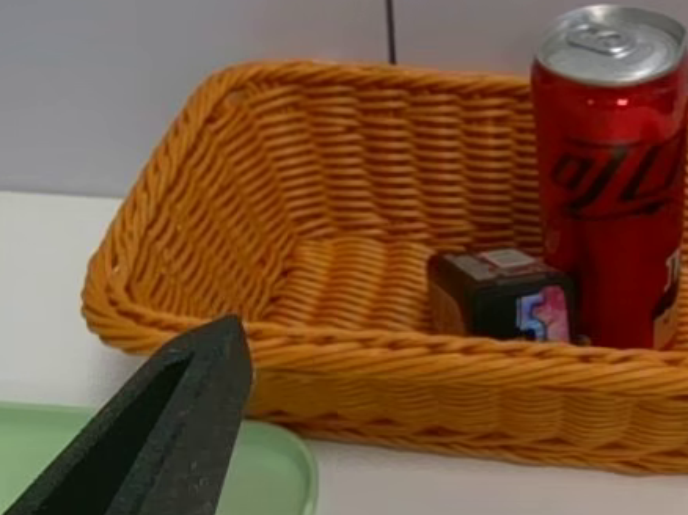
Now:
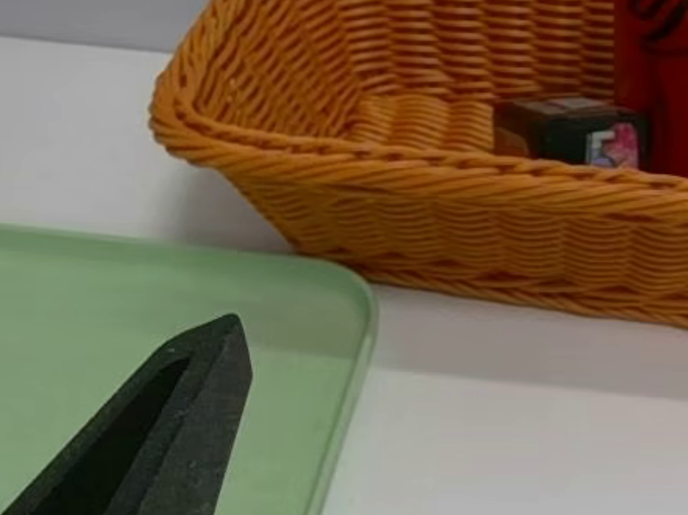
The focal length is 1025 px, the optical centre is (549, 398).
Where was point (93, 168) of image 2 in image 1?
[30, 326]
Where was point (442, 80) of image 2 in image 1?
[377, 222]
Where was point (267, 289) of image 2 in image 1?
hidden
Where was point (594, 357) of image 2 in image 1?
[534, 507]
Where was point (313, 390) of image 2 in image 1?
out of view
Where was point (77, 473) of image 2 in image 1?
on the gripper
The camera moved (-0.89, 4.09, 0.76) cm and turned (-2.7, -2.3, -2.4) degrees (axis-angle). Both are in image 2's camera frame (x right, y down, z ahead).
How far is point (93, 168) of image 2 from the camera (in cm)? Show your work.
Match in image 1: (30, 326)
Lens distortion: small
Without the rotation = (30, 326) rotated by (2.7, 2.3, 2.4) degrees = (83, 259)
Parallax in y = 259 − 168 = 91 px
Pixels from centre = 259 − 398 = -139 px
Depth = (focal length × move down − pixels from centre × move ahead) ÷ parallax = (1025 × 4.09 − (-139) × 0.76) ÷ 91 = (4192.25 − (-105.64)) ÷ 91 = 4297.89 ÷ 91 = 47.2 cm
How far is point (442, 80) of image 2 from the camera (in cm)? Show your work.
Match in image 1: (377, 222)
Lens distortion: small
Without the rotation = (377, 222) rotated by (2.7, 2.3, 2.4) degrees = (426, 167)
Parallax in y = 167 − 80 = 87 px
Pixels from centre = 167 − 398 = -231 px
Depth = (focal length × move down − pixels from centre × move ahead) ÷ parallax = (1025 × 4.09 − (-231) × 0.76) ÷ 87 = (4192.25 − (-175.56)) ÷ 87 = 4367.81 ÷ 87 = 50.2 cm
